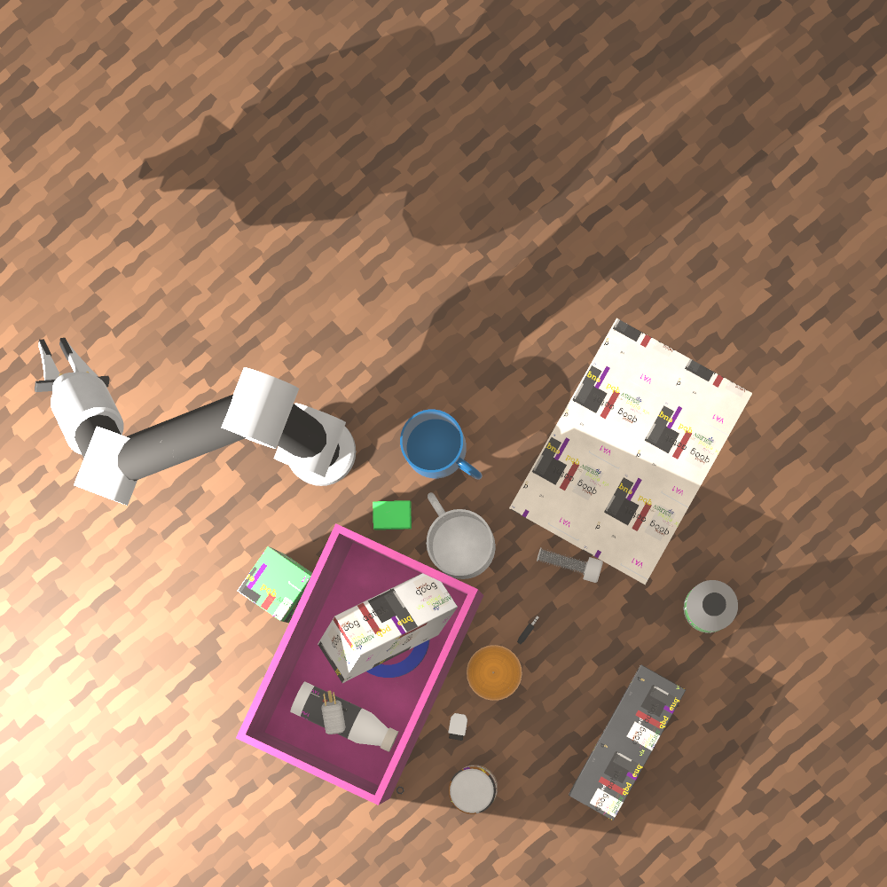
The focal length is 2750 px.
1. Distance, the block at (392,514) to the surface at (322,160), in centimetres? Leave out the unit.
50
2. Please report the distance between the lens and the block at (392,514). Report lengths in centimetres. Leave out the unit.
369
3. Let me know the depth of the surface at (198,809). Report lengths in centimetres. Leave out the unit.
370
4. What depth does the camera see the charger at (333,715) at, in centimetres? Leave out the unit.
362
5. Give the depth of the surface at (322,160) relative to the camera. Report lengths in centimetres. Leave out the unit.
377
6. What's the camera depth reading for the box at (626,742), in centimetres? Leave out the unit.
361
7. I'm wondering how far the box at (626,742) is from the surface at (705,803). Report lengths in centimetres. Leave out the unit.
15
